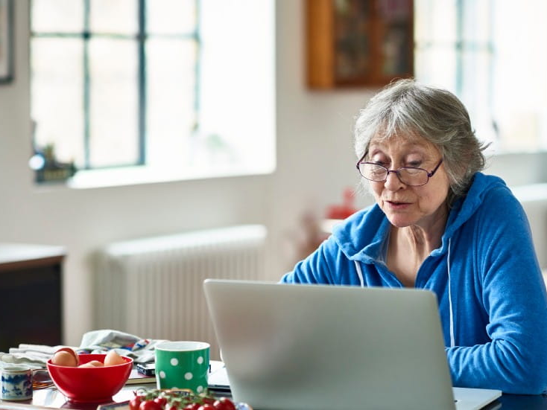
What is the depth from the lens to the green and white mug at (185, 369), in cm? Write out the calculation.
Edge pixels: (154, 366), (209, 366)
Real size across the view ≈ 8.8 cm
Apparent size = 209 − 154 = 55 px
Focal length ≈ 1070 px
Distance = focal length × real size ÷ apparent size = 1070 × 8.8 ÷ 55 = 171.2 cm
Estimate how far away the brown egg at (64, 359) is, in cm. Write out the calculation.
Edge pixels: (50, 359), (78, 362)
Real size across the view ≈ 4.6 cm
Apparent size = √((78 − 50)² + (362 − 359)²) = 28 px
Distance = focal length × real size ÷ apparent size = 1070 × 4.6 ÷ 28 = 175.8 cm
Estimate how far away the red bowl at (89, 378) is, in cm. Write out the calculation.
Edge pixels: (47, 368), (132, 368)
Real size across the view ≈ 13.6 cm
Apparent size = 132 − 47 = 85 px
Distance = focal length × real size ÷ apparent size = 1070 × 13.6 ÷ 85 = 171.2 cm
